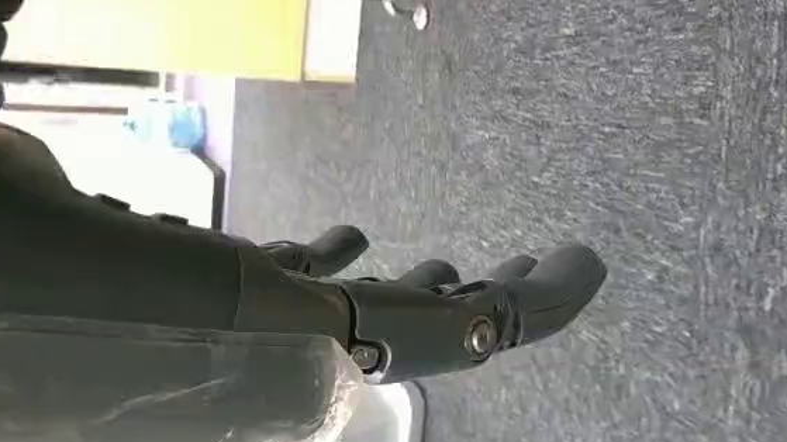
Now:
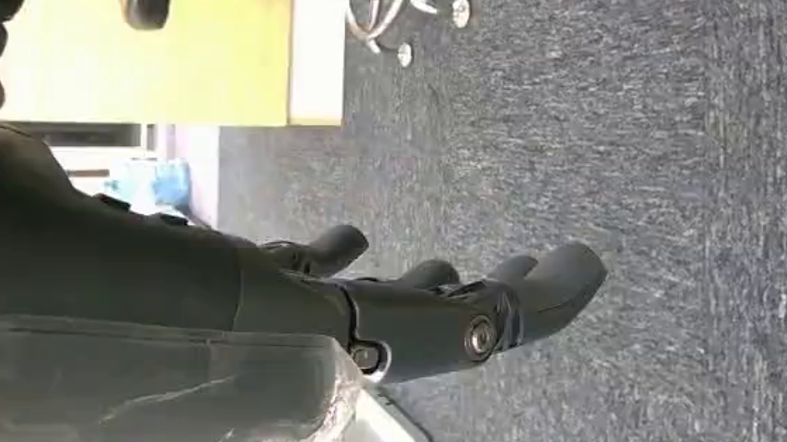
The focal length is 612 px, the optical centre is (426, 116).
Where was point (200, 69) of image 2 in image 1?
[218, 21]
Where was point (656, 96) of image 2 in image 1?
[665, 82]
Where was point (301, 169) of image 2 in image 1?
[314, 123]
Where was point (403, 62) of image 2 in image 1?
[418, 25]
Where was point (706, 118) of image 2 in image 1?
[712, 109]
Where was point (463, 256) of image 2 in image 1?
[466, 222]
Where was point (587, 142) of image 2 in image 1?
[594, 122]
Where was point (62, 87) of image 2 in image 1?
[82, 32]
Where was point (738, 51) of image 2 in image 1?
[750, 44]
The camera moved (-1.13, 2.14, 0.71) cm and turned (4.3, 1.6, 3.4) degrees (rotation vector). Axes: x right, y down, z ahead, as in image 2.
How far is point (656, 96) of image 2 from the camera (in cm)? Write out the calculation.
Match in image 1: (665, 82)
Lens distortion: small
With the camera's turn undone = (665, 82) rotated by (-4.3, -1.6, -3.4) degrees = (644, 115)
Shift in y = 115 − 96 = 19 px
Pixels from centre = 115 − 116 = -1 px
Depth = (focal length × move down − pixels from centre × move ahead) ÷ shift = (612 × 2.14 − (-1) × 0.71) ÷ 19 = (1309.68 − (-0.71)) ÷ 19 = 1310.39 ÷ 19 = 69.0 cm
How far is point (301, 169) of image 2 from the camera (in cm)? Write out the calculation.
Match in image 1: (314, 123)
Lens distortion: small
With the camera's turn undone = (314, 123) rotated by (-4.3, -1.6, -3.4) degrees = (298, 176)
Shift in y = 176 − 169 = 7 px, too small to triangulate
Estimated depth ≈ 160.8 cm
